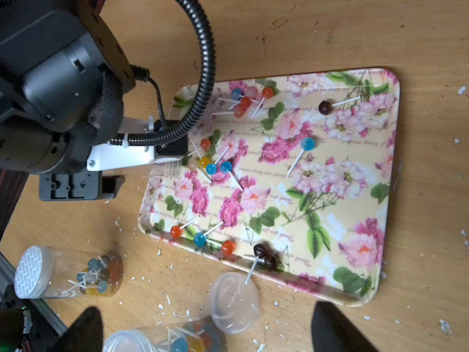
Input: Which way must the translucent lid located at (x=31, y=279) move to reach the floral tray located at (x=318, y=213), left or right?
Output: right
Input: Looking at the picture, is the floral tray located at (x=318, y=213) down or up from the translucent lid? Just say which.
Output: up
